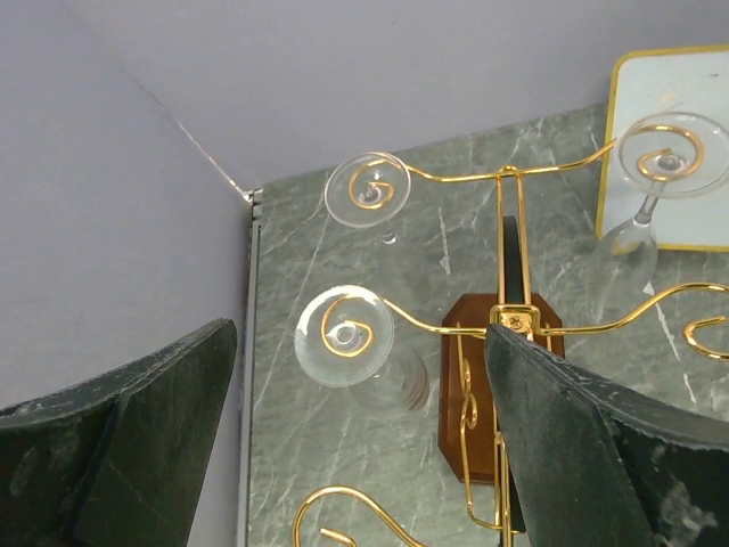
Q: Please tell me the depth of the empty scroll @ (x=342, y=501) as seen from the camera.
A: 50.6 cm
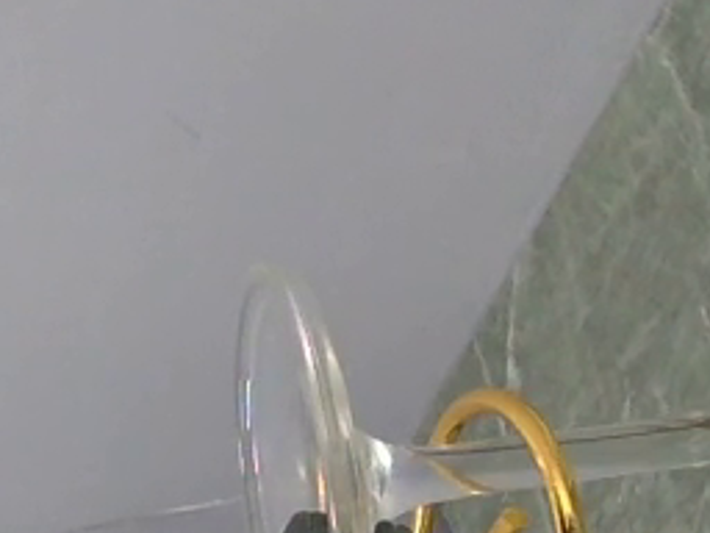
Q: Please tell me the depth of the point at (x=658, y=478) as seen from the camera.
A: 52.2 cm
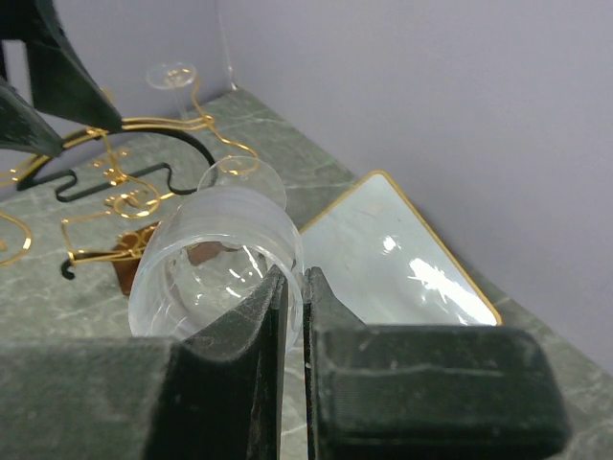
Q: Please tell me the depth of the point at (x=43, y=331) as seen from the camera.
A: 58.6 cm
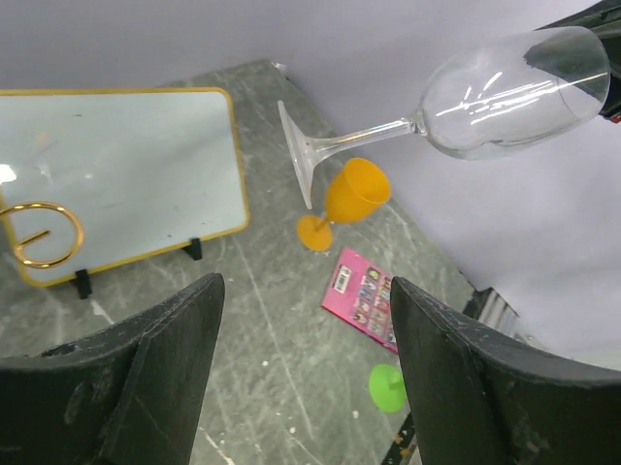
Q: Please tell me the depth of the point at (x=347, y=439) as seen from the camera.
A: 53.8 cm
